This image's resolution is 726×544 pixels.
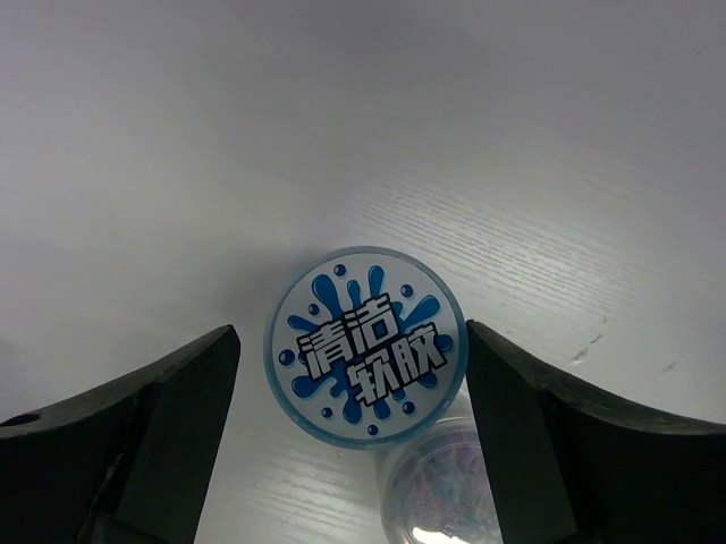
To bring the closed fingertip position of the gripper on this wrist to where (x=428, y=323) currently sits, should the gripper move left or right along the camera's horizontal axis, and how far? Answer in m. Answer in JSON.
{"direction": "right", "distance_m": 0.024}

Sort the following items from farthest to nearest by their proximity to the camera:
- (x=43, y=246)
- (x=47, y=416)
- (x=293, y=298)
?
1. (x=43, y=246)
2. (x=293, y=298)
3. (x=47, y=416)

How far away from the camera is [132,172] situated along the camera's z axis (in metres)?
0.20

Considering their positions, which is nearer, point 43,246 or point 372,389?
point 372,389

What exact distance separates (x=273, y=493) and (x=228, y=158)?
0.507 feet

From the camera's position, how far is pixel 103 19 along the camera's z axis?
0.20 metres

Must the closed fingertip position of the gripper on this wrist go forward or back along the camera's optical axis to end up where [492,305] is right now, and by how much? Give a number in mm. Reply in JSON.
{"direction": "forward", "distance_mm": 59}

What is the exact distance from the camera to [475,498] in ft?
0.51

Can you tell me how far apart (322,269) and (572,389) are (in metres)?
0.07

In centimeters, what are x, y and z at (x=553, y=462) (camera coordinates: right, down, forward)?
(3.3, 3.3, 7.7)

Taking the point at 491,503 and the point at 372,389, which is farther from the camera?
the point at 491,503

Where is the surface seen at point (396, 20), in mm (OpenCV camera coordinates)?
(14, -116, 203)

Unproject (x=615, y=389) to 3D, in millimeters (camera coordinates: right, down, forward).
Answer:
(120, 55, 212)

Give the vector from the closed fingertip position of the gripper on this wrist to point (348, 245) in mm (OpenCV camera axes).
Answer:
(-2, -33, 55)

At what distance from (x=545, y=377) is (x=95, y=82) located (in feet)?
0.71

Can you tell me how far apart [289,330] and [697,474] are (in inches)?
4.07

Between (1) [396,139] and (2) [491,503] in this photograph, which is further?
(1) [396,139]

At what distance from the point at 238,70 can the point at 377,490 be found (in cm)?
20.2

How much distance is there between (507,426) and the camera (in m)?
0.10

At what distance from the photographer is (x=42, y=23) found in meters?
0.20

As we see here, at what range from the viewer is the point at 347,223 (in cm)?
20.4

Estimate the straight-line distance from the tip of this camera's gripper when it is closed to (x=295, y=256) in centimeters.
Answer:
6.6

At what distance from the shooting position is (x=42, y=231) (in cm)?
19.7

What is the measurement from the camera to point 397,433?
0.448 ft

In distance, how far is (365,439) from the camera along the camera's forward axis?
5.35 inches

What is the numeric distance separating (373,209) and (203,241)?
78mm

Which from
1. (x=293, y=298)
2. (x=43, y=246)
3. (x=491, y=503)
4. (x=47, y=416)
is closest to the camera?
(x=47, y=416)
